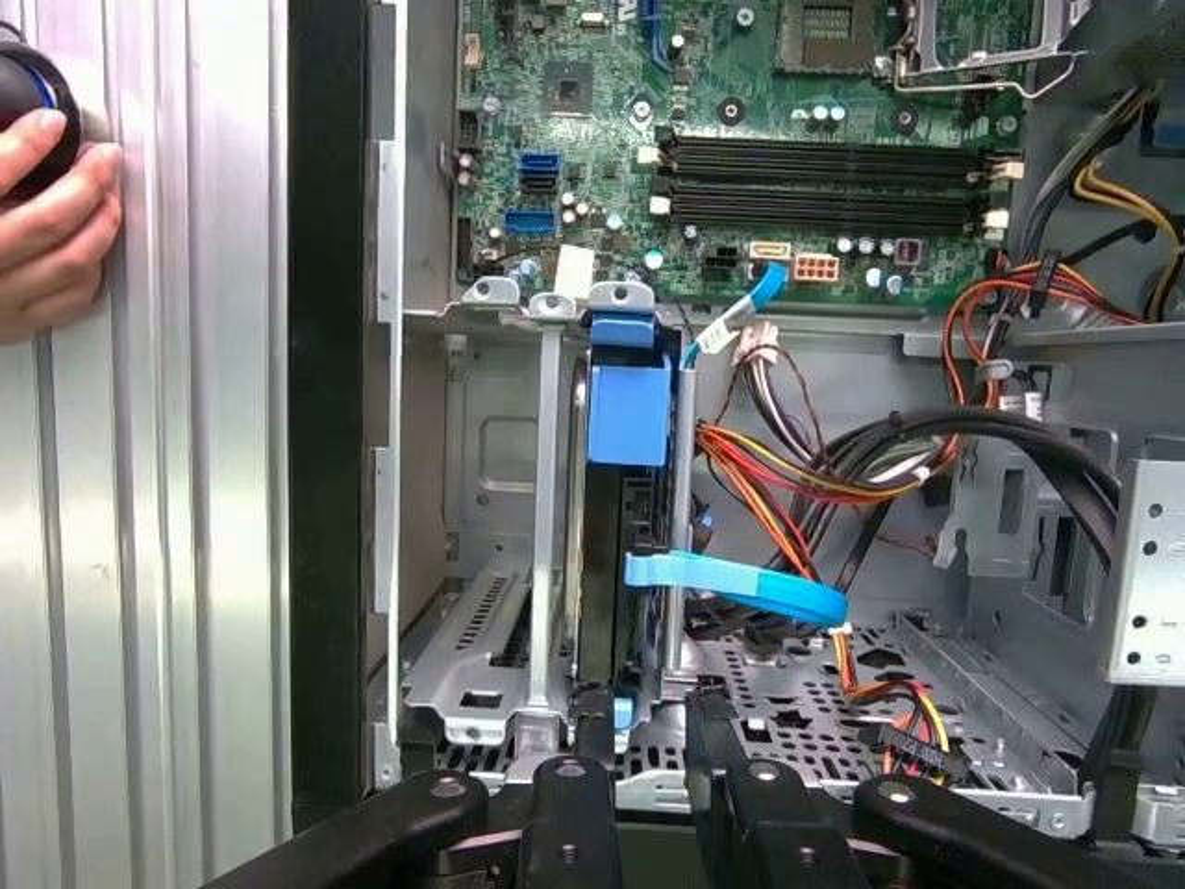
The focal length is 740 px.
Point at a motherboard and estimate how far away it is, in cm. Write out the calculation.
Location: (697, 143)
Opposite edges: (454, 143), (1017, 157)
Size in the image = √((1017 − 454)² + (157 − 143)²) = 563 px
True size ≈ 24.4 cm
Depth = focal length × true size / size in the image = 740 × 24.4 / 563 = 32.1 cm
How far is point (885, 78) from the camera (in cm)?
31.9
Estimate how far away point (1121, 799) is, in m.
0.198
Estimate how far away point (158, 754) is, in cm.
38.9
